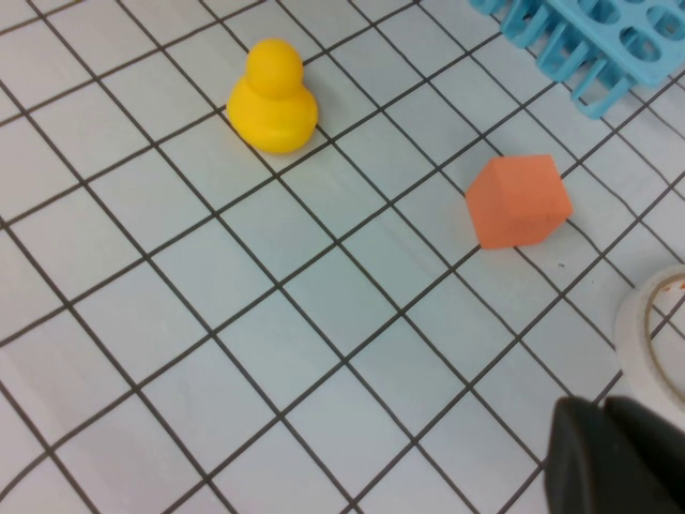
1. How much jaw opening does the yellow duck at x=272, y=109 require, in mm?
45 millimeters.
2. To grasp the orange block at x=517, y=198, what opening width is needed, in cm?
4.9 centimeters.
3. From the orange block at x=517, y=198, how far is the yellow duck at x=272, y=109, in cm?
13.4 centimeters.
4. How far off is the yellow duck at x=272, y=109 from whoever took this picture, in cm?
33.9 centimeters.
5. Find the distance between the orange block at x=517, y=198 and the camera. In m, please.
0.329 meters.
